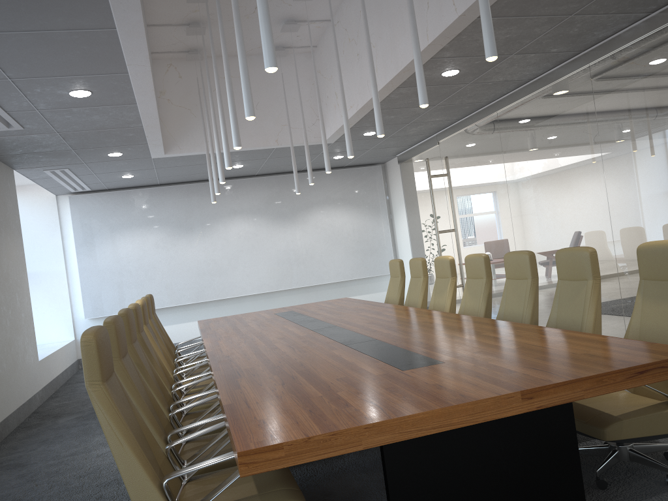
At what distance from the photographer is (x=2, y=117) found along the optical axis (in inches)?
249

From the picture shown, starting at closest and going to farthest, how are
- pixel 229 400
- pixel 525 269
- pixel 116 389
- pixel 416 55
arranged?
pixel 116 389, pixel 229 400, pixel 416 55, pixel 525 269

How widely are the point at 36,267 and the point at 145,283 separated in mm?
2088

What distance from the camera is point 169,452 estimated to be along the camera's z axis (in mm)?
3229

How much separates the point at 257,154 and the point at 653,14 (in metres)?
6.39

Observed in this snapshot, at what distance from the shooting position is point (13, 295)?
7.82 metres

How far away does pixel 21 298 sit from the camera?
26.8 feet

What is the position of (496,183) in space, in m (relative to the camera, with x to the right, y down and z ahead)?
(2.46, -1.02, 8.79)

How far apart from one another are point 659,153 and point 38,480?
21.6ft

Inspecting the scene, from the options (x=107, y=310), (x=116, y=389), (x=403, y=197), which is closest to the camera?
(x=116, y=389)

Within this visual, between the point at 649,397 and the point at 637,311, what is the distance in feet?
1.90

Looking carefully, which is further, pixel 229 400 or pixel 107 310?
pixel 107 310

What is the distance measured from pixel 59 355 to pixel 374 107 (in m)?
7.63

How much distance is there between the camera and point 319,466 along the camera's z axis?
446 cm

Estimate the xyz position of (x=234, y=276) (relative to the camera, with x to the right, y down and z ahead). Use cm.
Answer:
(-210, 56, 1220)

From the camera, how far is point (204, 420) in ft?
11.6

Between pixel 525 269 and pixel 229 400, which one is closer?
pixel 229 400

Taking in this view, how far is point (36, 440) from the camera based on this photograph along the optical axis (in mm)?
6422

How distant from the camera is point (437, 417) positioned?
8.09 ft

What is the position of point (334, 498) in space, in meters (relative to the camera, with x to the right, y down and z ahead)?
(0.00, 1.65, 3.83)

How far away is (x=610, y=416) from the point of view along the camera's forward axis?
3369 millimetres

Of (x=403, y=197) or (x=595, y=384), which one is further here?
(x=403, y=197)

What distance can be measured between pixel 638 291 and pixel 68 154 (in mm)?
7422
